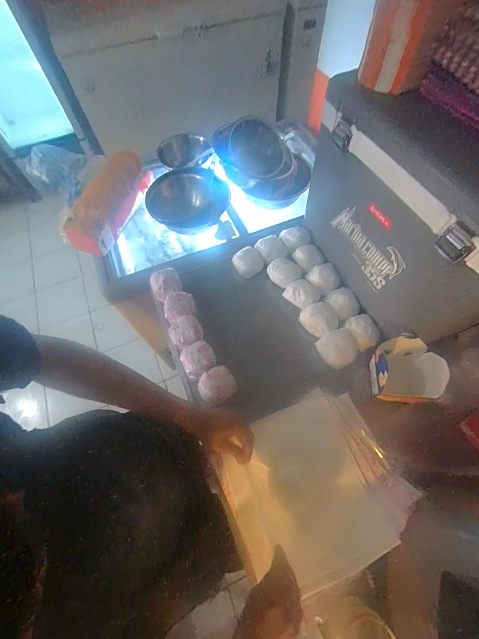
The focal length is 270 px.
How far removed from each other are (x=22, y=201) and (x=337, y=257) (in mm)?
2212

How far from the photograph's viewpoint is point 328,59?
1.029 meters

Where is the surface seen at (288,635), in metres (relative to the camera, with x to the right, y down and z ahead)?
(0.066, 0.421, 0.358)

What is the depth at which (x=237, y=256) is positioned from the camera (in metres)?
0.777

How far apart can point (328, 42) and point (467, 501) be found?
4.630 ft

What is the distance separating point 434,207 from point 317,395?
45.0 centimetres

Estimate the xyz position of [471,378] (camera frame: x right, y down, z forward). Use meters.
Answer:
(0.498, 0.127, 0.576)

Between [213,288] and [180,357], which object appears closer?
[180,357]

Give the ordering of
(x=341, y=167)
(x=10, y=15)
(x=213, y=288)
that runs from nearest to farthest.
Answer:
(x=341, y=167)
(x=213, y=288)
(x=10, y=15)

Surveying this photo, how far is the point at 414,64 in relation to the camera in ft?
1.448

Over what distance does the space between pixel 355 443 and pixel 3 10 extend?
2149mm

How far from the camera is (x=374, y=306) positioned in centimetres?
74.5

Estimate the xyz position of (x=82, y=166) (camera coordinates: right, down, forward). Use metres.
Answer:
(-0.533, -0.520, 0.912)

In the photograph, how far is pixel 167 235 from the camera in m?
1.016

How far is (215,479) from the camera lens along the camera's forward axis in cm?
53.1

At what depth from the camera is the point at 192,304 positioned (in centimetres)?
69.4

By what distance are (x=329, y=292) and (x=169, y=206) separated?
533mm

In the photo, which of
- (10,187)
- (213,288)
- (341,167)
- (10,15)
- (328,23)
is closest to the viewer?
(341,167)

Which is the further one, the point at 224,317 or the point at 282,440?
the point at 224,317

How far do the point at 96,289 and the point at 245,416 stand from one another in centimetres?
171.6

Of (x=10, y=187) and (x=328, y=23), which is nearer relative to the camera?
(x=328, y=23)

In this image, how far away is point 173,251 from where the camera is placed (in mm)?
1018

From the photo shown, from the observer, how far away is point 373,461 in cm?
53.9
